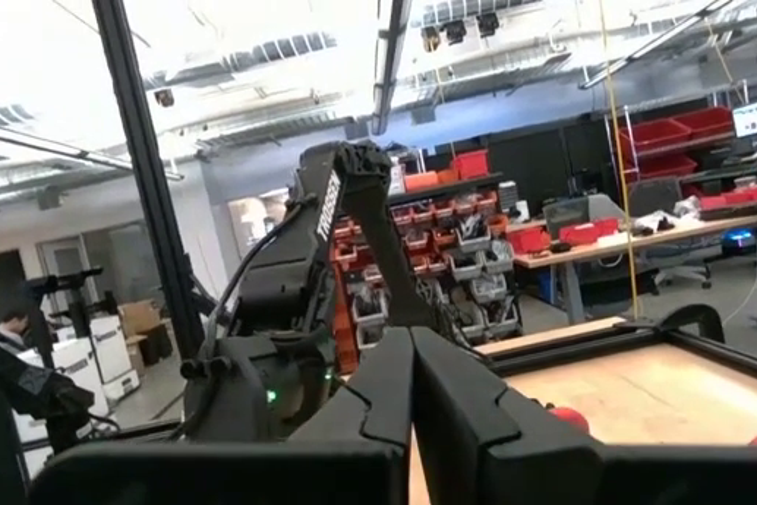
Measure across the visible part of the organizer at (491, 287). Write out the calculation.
True span ≈ 17.4 cm
Opposite edges: (472, 291), (507, 285)
Span in pixels = sqrt((507 - 472)^2 + (291 - 285)^2) = 36 px
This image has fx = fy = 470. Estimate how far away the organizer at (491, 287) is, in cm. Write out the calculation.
Depth = focal length * true span / span in pixels = 470 * 17.4 / 36 = 227.2 cm
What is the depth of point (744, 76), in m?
4.312
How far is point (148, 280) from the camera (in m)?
4.557
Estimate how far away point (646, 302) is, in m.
3.342
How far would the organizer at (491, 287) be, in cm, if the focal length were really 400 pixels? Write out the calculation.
Depth = focal length * true span / span in pixels = 400 * 17.4 / 36 = 193.3 cm
